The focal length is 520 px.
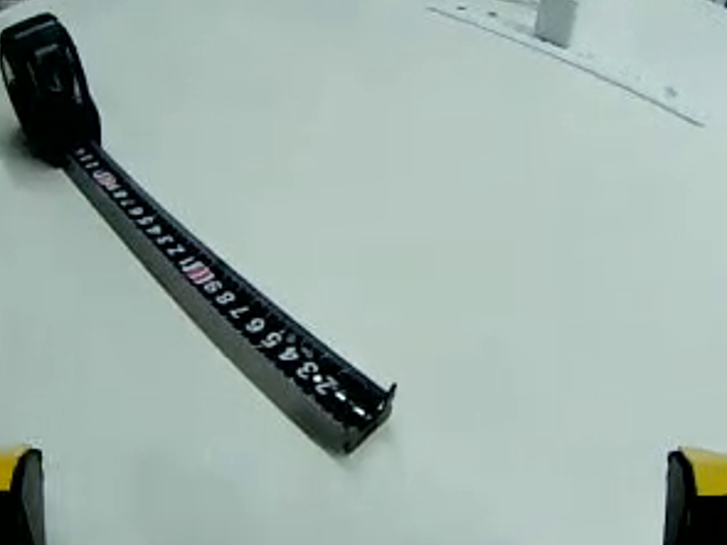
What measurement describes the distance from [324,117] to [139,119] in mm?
130

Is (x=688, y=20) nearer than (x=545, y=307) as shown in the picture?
No

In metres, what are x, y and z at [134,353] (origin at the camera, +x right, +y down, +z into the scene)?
(-0.098, 0.037, 0.209)

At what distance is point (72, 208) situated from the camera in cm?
26.4

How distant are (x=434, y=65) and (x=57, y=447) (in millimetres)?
377

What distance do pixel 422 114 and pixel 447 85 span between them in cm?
5.4

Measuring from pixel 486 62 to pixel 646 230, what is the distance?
213 millimetres

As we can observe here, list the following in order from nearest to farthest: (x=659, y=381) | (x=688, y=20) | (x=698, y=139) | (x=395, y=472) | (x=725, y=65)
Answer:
(x=395, y=472) < (x=659, y=381) < (x=698, y=139) < (x=725, y=65) < (x=688, y=20)

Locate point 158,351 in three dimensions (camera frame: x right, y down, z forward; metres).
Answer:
(-0.087, 0.035, 0.211)

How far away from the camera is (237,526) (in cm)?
16.6

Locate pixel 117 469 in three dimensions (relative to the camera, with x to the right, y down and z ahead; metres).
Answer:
(-0.091, 0.077, 0.173)

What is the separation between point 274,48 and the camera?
409mm

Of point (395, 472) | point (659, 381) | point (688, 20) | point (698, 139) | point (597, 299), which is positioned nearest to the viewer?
point (395, 472)

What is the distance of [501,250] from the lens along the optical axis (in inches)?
10.40

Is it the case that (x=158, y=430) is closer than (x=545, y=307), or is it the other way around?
(x=158, y=430)

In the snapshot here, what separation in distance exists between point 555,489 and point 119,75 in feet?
1.354

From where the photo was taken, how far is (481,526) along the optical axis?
171 millimetres

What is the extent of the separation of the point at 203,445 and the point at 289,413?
0.036 meters

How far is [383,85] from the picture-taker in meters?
0.373

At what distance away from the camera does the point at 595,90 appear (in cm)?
40.1

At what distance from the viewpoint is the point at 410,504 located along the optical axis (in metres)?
0.176

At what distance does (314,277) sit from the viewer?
9.63 inches

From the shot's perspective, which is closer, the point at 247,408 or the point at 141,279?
the point at 247,408
